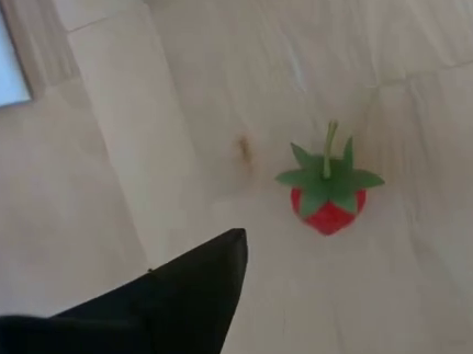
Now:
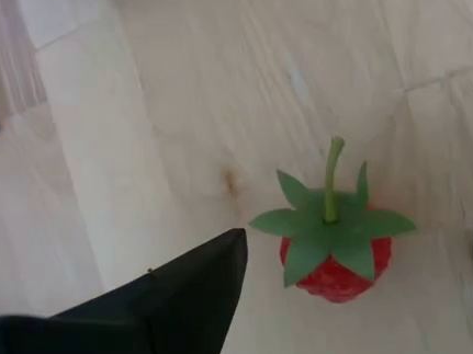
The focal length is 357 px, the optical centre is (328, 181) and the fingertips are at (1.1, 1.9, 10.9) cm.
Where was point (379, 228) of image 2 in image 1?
[360, 183]
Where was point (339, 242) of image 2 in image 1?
[334, 192]
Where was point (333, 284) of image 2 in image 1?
[328, 220]
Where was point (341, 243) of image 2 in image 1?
[335, 193]
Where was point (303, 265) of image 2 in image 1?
[310, 208]
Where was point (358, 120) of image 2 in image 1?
[344, 106]
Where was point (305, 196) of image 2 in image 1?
[310, 161]
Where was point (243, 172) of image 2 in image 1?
[254, 140]
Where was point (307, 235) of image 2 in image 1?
[312, 187]
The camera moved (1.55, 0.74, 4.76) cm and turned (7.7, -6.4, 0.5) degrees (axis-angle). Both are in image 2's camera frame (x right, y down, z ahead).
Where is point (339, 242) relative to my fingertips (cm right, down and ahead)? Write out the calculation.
Match in image 1: (334, 192)
Lens distortion: small
Corrected for the turn = (334, 192) rotated by (-7.7, 6.4, -0.5) degrees = (375, 241)
Disparity in x = 375 - 339 = 36 px
Pixels from centre = 375 - 328 = 47 px
Depth = (focal length * move right - pixels from centre * move ahead) / disparity = (357 * 1.55 - 47 * 4.76) / 36 = (553.35 - 223.72) / 36 = 329.63 / 36 = 9.2 cm
Right of the camera = (x - centre x) * depth / focal length = (339 - 328) * 9.2 / 357 = 0.3 cm
Down from the camera = (y - centre y) * depth / focal length = (242 - 181) * 9.2 / 357 = 1.6 cm
From the fingertips = (right, down, depth) - fingertips = (0.3, 1.6, 9.2) - (1.1, 1.9, 10.9) = (-0.8, -0.3, -1.7) cm
Between the fingers? yes
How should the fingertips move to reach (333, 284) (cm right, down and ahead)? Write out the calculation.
Match in image 1: (328, 220)
Lens distortion: small
Corrected for the turn = (328, 220) rotated by (-7.7, 6.4, -0.5) degrees = (369, 270)
Disparity in x = 369 - 333 = 36 px
Pixels from centre = 369 - 328 = 41 px
Depth = (focal length * move right - pixels from centre * move ahead) / disparity = (357 * 1.55 - 41 * 4.76) / 36 = (553.35 - 195.16) / 36 = 358.19 / 36 = 9.9 cm
Right of the camera = (x - centre x) * depth / focal length = (333 - 328) * 9.9 / 357 = 0.1 cm
Down from the camera = (y - centre y) * depth / focal length = (284 - 181) * 9.9 / 357 = 2.9 cm
From the fingertips = (right, down, depth) - fingertips = (0.1, 2.9, 9.9) - (1.1, 1.9, 10.9) = (-1.0, 1.0, -1.0) cm
Between the fingers? yes
